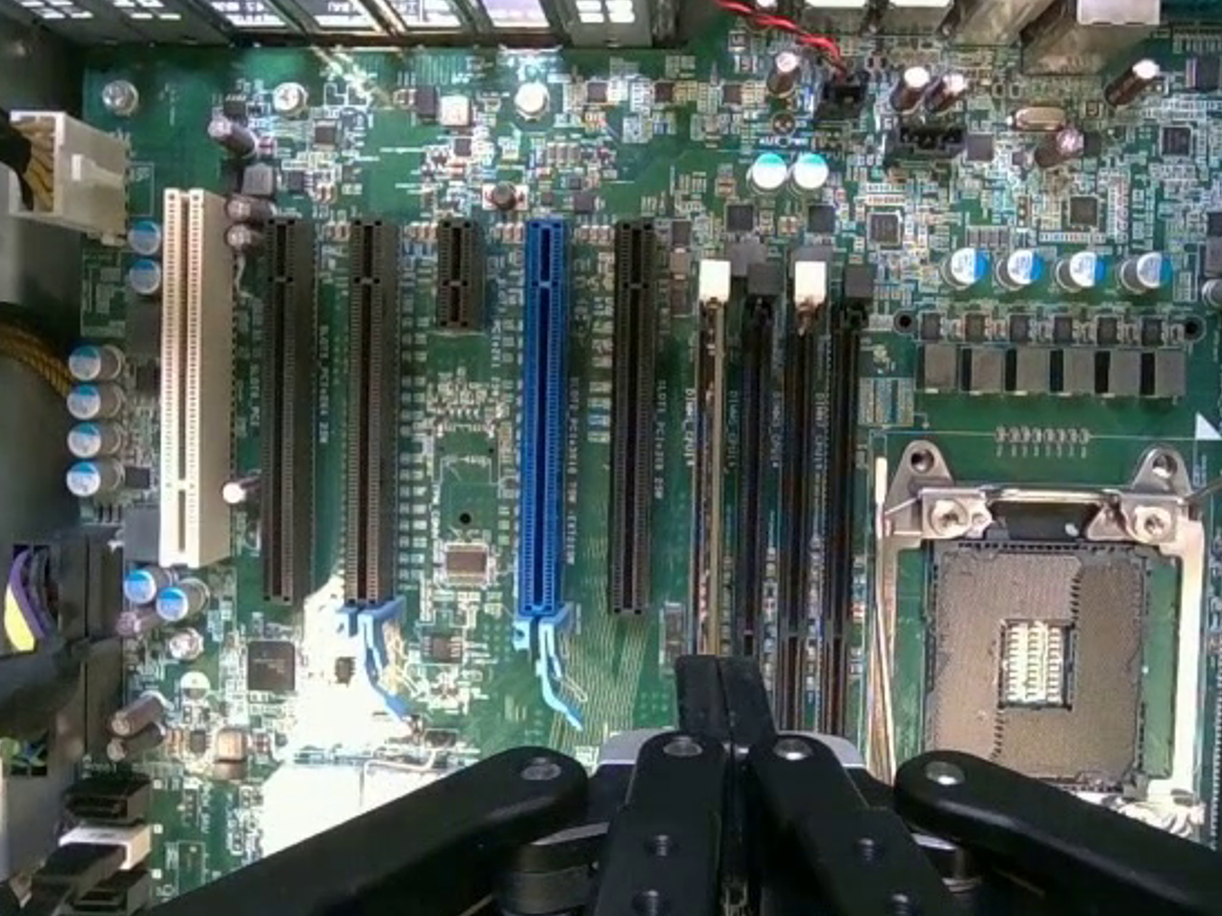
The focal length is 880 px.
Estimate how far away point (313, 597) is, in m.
0.213
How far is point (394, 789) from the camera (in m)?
0.209
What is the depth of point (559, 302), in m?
0.201
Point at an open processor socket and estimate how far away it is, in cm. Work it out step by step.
Location: (1037, 640)
Edge pixels: (876, 631), (1200, 640)
Span in the image = sqrt((1200 - 876)**2 + (640 - 631)**2) = 324 px
Real span ~ 7.7 cm
Depth = focal length * real span / span in the image = 880 * 7.7 / 324 = 20.9 cm
